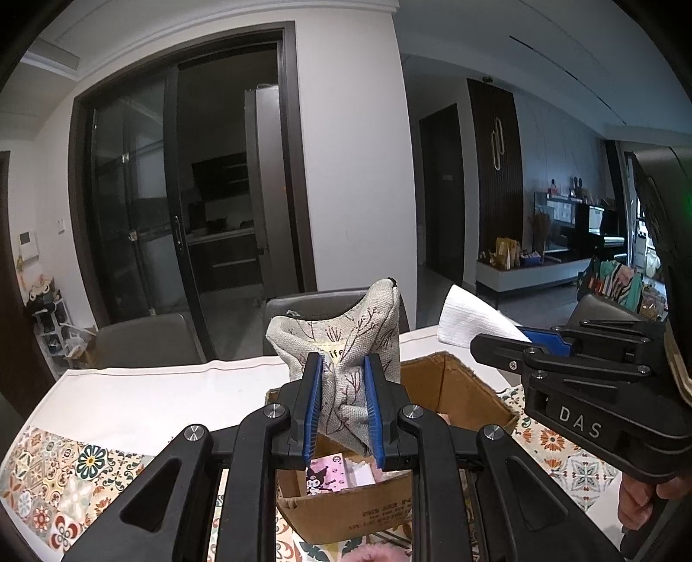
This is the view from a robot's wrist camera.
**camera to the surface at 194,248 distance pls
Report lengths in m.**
Approx. 2.959 metres

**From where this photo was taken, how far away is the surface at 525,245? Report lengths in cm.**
Approx. 244.6 centimetres

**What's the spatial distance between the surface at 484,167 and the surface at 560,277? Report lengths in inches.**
Approx. 58.1 inches

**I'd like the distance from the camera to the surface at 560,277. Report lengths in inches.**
Approx. 86.9 inches

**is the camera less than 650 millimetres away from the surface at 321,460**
Yes

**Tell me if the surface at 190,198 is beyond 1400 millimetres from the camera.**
Yes

